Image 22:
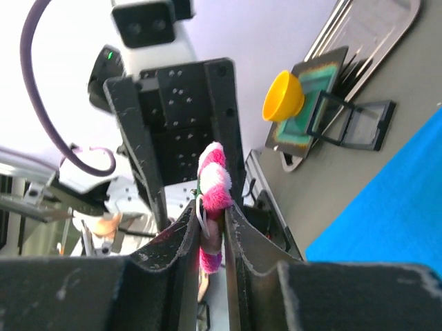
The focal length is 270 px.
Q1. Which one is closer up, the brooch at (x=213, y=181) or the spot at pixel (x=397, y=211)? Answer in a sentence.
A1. From the camera's viewpoint, the closer of the brooch at (x=213, y=181) and the spot at pixel (x=397, y=211) is the brooch at (x=213, y=181).

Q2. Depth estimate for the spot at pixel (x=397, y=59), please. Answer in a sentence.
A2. The range from the camera to the spot at pixel (x=397, y=59) is 37.3cm.

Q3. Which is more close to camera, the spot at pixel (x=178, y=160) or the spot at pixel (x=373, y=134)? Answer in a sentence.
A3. Between the spot at pixel (x=373, y=134) and the spot at pixel (x=178, y=160), the nearer to the camera turns out to be the spot at pixel (x=178, y=160).

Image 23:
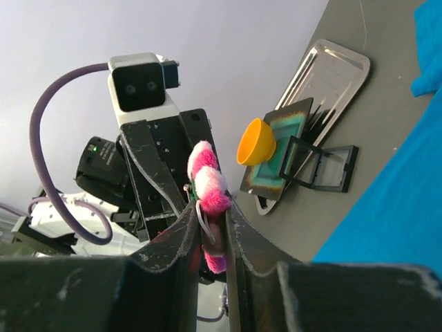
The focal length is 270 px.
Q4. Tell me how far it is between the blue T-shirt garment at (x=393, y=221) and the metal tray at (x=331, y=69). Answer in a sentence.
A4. Between the blue T-shirt garment at (x=393, y=221) and the metal tray at (x=331, y=69), the distance is 34.1cm.

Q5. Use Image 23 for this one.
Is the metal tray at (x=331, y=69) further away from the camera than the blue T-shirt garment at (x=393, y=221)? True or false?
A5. True

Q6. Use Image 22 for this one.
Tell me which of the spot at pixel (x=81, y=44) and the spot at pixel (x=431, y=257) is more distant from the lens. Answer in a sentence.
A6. Ranking the spot at pixel (x=81, y=44) and the spot at pixel (x=431, y=257) by depth, the farther comes out as the spot at pixel (x=81, y=44).

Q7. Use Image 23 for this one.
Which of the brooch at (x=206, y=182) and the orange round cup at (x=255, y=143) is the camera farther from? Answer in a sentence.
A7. Of the two, the brooch at (x=206, y=182) and the orange round cup at (x=255, y=143), the farther is the orange round cup.

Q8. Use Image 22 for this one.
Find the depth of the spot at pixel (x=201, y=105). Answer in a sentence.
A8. The spot at pixel (x=201, y=105) lies at roughly 20.8cm from the camera.

